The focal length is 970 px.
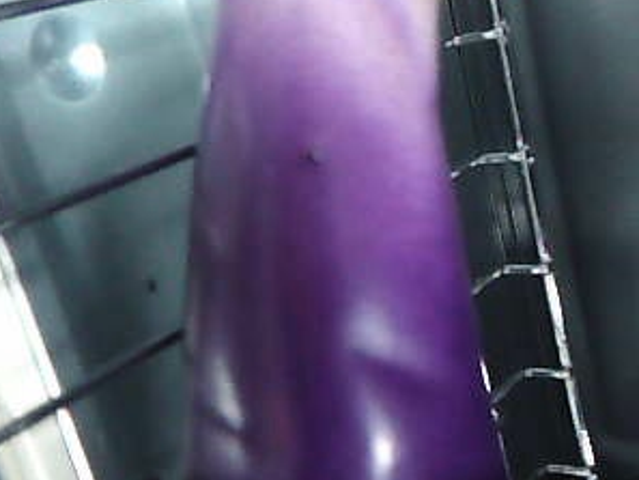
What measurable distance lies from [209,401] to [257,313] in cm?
1.2

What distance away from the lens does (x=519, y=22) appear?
25.4 centimetres

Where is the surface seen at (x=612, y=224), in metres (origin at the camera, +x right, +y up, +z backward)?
(0.081, 0.004, -0.266)

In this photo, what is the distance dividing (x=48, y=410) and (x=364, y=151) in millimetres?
121

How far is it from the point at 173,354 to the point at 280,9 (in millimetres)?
125

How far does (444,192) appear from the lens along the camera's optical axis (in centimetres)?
10.7

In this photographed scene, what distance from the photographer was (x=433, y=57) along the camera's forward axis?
0.359 feet

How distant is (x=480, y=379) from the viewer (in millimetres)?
107

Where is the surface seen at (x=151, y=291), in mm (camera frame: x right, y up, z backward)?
(-38, -12, -220)

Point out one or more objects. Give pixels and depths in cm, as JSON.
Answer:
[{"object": "eggplant", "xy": [332, 304], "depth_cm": 10.1}]

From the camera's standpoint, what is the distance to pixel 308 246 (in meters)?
0.102

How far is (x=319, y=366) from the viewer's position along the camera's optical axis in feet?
0.329

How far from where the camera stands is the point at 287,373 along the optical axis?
0.102m

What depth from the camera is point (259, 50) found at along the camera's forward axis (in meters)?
0.106
